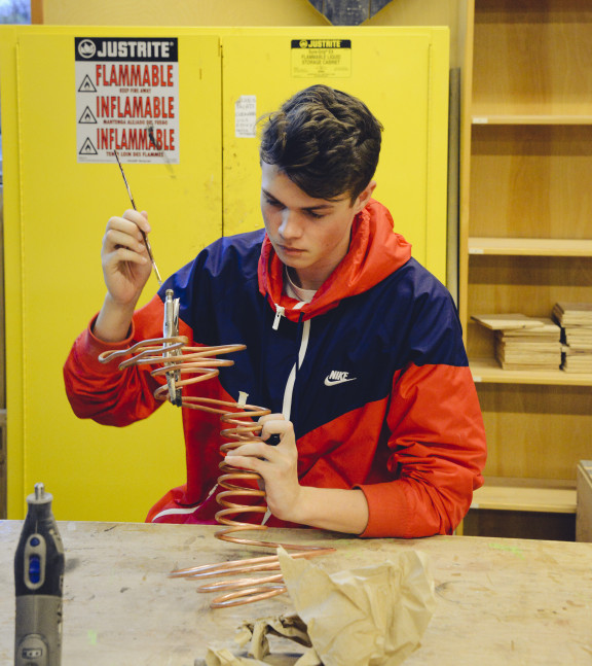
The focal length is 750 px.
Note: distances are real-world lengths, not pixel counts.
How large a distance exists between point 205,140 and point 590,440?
2070mm

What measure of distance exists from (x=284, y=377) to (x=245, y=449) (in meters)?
0.35

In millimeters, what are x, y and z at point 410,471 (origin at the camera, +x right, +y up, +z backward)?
(216, -261, -1404)

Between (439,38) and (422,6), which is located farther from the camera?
(422,6)

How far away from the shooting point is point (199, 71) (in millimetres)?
2719

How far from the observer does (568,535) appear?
3.23 meters

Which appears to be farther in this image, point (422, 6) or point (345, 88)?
point (422, 6)

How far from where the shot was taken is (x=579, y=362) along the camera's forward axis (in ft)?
9.45

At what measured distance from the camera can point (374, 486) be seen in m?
1.36

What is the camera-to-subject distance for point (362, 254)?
4.94 ft

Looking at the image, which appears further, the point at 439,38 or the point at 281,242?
the point at 439,38

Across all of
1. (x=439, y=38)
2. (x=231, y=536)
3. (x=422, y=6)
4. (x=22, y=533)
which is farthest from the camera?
(x=422, y=6)

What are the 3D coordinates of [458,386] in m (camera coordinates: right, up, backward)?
(0.31, -0.10, -1.44)

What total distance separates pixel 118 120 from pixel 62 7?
912mm

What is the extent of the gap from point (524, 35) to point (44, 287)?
2.19 meters

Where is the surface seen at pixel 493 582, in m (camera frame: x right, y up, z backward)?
(0.31, -0.40, -1.18)

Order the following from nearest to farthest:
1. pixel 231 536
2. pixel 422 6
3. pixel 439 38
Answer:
pixel 231 536, pixel 439 38, pixel 422 6

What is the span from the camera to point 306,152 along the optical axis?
1.32 metres

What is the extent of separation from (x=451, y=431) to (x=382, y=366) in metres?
0.19

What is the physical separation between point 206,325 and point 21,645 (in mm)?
914

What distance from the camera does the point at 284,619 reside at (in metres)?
0.99

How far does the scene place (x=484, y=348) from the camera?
324 centimetres

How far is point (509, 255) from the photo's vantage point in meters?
3.19
